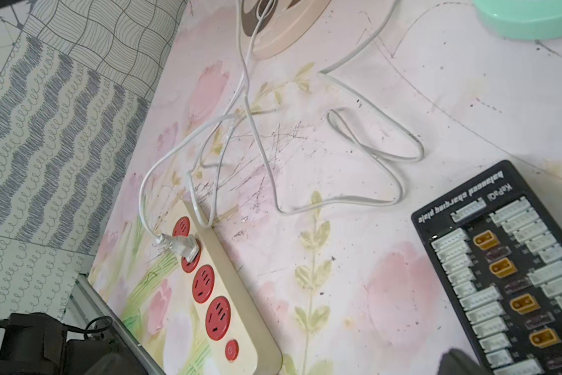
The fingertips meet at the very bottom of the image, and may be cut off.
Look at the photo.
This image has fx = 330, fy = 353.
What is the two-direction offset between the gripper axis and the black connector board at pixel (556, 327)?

Move the gripper 13.7 cm to the right and 4.7 cm down.

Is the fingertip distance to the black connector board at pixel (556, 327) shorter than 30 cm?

Yes.

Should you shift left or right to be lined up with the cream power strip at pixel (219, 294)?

Looks like left.

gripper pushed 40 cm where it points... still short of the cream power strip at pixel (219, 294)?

No.

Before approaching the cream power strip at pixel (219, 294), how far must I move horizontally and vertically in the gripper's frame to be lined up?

The alignment correction needed for the cream power strip at pixel (219, 294) in the gripper's own frame is 6.1 cm to the left and 15.7 cm down.

